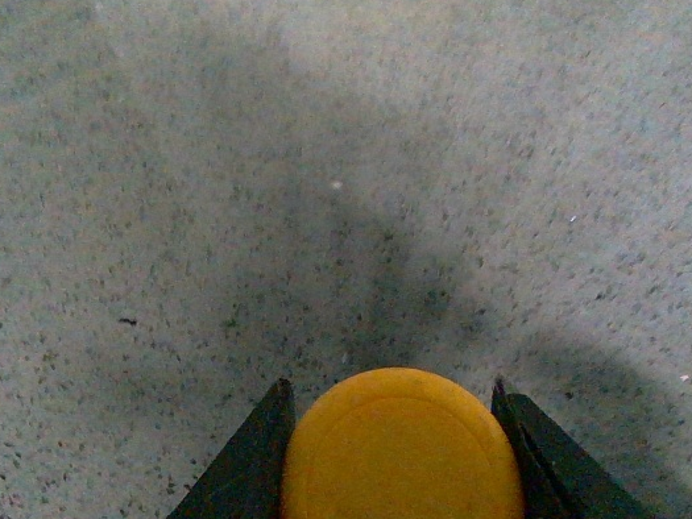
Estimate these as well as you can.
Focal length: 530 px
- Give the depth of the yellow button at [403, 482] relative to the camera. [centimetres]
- About 7.7 centimetres.
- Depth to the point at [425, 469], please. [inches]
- Close to 3.0 inches.
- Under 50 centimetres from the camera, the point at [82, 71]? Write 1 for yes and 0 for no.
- 1
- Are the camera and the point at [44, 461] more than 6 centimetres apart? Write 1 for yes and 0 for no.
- 1
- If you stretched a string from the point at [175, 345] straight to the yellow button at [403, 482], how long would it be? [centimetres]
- Approximately 12.1 centimetres.
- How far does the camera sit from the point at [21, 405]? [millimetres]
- The depth is 165 millimetres.
